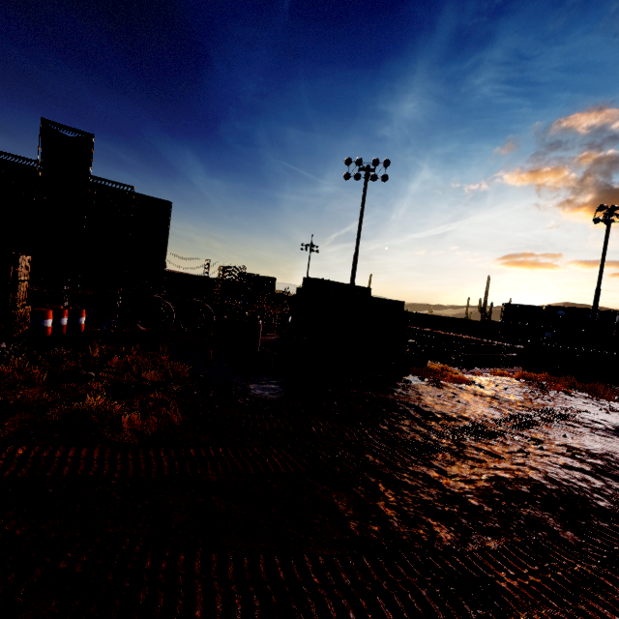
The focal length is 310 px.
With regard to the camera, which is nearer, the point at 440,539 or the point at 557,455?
the point at 440,539

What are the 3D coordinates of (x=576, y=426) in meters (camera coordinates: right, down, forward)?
(7.22, 3.14, 8.35)

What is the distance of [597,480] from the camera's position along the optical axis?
5.07 metres

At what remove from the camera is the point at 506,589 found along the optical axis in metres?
2.93

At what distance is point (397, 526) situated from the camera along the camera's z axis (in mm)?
3615

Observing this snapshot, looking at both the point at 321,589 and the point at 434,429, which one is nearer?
the point at 321,589

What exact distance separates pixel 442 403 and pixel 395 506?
5303mm

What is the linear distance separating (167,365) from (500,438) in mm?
8386

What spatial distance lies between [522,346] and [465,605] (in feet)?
133

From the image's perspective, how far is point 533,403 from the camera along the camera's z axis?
32.8 ft

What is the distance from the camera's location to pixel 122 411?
5.70 metres

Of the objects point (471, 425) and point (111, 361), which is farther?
point (111, 361)

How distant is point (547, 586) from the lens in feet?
10.0

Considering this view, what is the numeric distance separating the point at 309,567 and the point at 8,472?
3654mm

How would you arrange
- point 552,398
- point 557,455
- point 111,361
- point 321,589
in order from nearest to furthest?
point 321,589 → point 557,455 → point 111,361 → point 552,398

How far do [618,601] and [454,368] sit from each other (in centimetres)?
1234

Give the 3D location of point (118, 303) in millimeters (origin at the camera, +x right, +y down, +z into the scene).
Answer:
(-18226, -600, 29531)

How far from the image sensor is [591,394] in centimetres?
1324

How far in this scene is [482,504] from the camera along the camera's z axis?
4.16m

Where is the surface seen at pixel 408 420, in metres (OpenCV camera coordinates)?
(2.25, 2.52, 7.04)

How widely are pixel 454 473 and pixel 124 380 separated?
23.5 ft

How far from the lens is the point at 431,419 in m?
7.23

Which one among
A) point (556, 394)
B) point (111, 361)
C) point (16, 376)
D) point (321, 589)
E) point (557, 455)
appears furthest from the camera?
point (556, 394)
